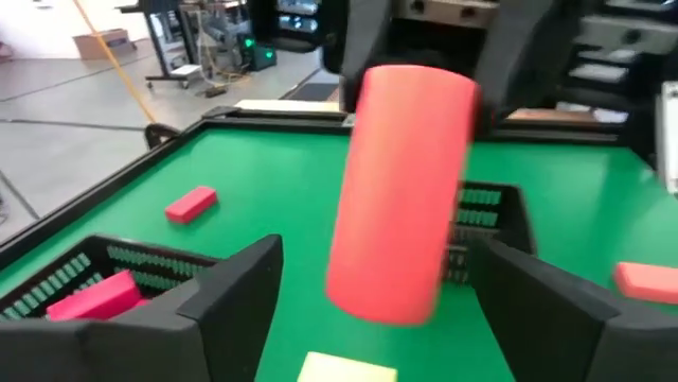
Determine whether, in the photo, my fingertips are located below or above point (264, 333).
Above
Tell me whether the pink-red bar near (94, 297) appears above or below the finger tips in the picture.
Below
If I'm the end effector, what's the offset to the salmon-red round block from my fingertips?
Right: 0.6 centimetres, then up: 2.6 centimetres, then back: 1.3 centimetres
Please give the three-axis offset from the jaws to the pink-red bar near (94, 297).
Left: 22.2 centimetres, then down: 12.6 centimetres, then forward: 14.5 centimetres
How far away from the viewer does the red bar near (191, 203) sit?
43.8 centimetres
